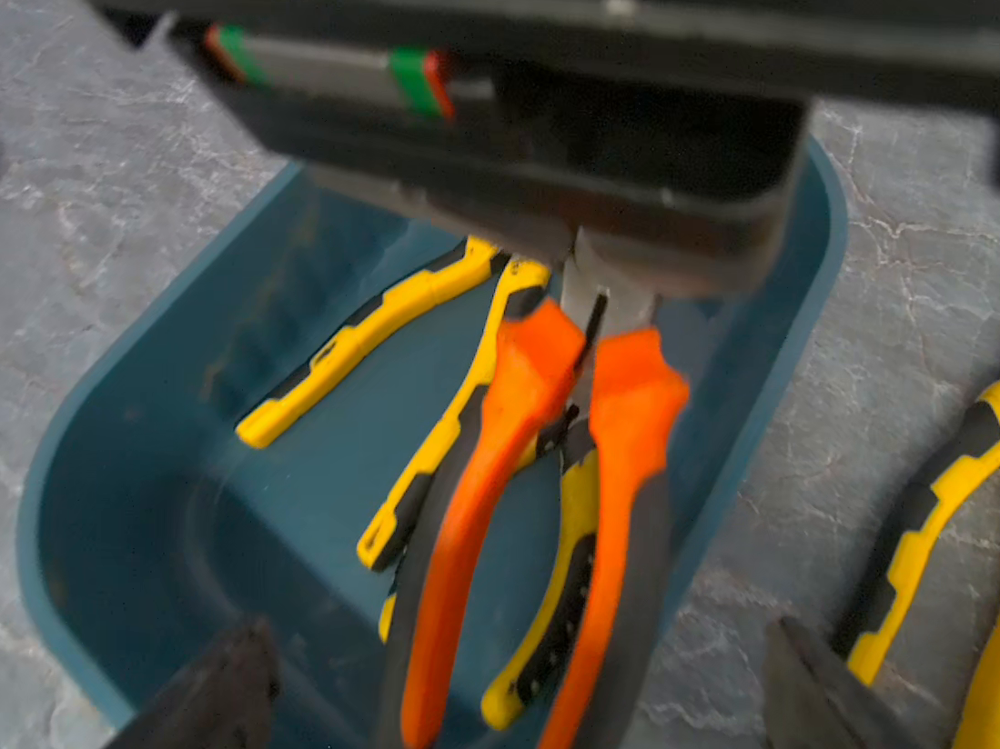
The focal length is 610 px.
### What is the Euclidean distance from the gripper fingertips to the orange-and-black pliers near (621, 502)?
The orange-and-black pliers near (621, 502) lies roughly 3.3 centimetres from the fingertips.

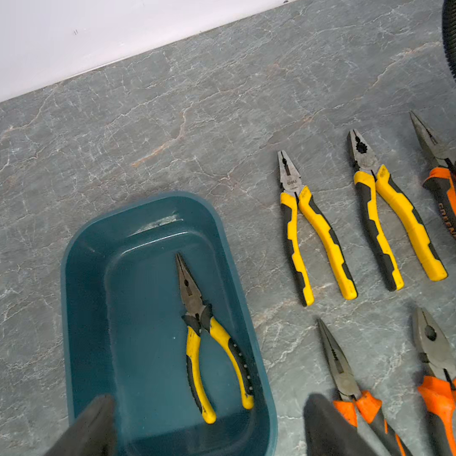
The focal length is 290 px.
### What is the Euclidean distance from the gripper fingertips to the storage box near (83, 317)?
The storage box near (83, 317) lies roughly 22.4 centimetres from the fingertips.

